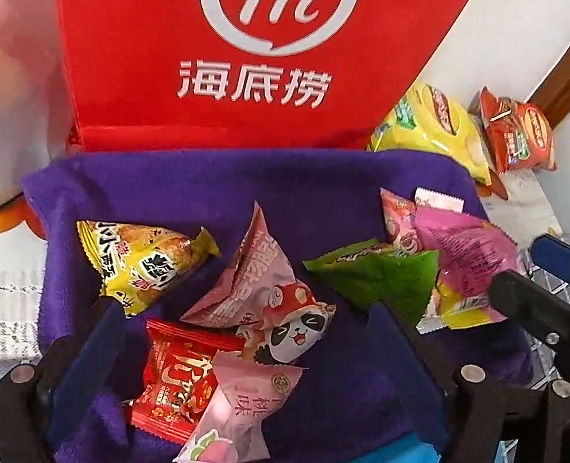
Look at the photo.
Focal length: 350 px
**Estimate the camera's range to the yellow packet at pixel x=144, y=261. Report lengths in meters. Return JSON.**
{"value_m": 0.166}

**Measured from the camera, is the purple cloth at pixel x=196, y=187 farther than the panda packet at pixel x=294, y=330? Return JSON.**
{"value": true}

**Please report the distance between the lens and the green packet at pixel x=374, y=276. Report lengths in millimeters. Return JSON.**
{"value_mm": 222}

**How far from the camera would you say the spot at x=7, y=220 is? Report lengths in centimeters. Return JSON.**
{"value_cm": 19.3}

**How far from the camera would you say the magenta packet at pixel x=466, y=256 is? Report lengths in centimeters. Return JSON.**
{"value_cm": 23.3}

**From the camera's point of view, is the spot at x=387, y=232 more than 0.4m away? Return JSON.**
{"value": false}

